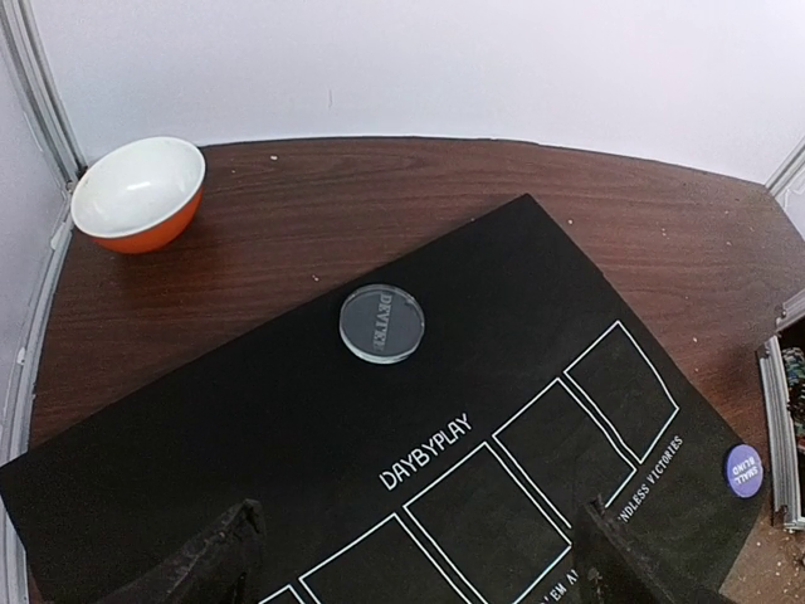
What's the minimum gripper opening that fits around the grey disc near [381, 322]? 0.060 m
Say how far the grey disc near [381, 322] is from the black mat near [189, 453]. 0.157 m
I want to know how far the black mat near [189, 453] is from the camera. 0.226 m
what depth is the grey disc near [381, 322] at 0.295 m
